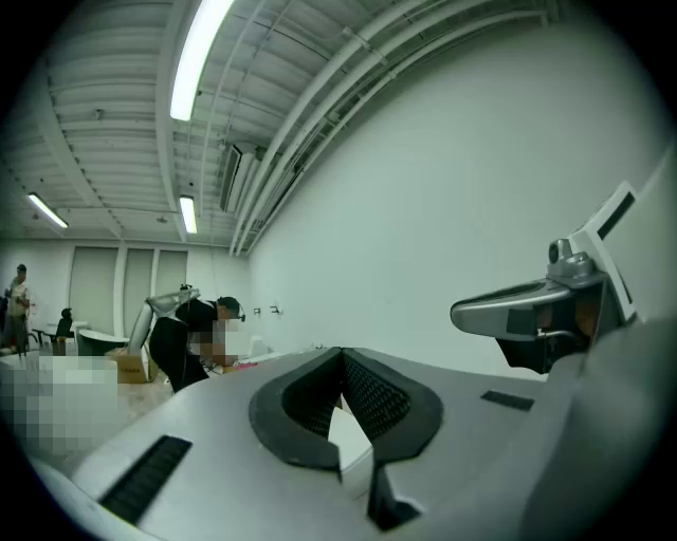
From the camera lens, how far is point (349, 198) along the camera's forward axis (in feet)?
3.75

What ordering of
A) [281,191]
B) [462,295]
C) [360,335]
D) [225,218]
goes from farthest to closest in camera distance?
[225,218]
[281,191]
[360,335]
[462,295]

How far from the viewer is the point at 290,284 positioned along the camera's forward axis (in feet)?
6.02

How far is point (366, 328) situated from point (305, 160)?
6.071 feet

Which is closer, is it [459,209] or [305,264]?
[459,209]

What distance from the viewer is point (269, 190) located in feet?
5.84

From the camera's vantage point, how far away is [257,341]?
7.223 feet

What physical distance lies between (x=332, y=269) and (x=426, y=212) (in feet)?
2.60

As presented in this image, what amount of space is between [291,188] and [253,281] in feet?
7.35

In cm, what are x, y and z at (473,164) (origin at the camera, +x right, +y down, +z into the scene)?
(62.2, -49.2, 52.8)

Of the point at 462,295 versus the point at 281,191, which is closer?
the point at 462,295

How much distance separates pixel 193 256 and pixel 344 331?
13.016 feet

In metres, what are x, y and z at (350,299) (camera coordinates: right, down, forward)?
(0.081, 0.210, 1.115)

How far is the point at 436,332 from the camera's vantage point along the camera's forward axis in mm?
682

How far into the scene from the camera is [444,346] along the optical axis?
64.3cm

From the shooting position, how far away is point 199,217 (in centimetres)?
236.2

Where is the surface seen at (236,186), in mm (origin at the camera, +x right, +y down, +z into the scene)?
(-1328, -1084, 1719)

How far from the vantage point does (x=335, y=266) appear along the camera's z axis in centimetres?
124.1

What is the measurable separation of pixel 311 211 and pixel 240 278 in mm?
3059

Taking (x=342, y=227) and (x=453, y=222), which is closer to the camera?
(x=453, y=222)

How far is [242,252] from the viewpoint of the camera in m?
3.69

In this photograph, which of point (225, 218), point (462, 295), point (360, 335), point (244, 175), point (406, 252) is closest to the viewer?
point (462, 295)

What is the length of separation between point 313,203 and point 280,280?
1.11 metres
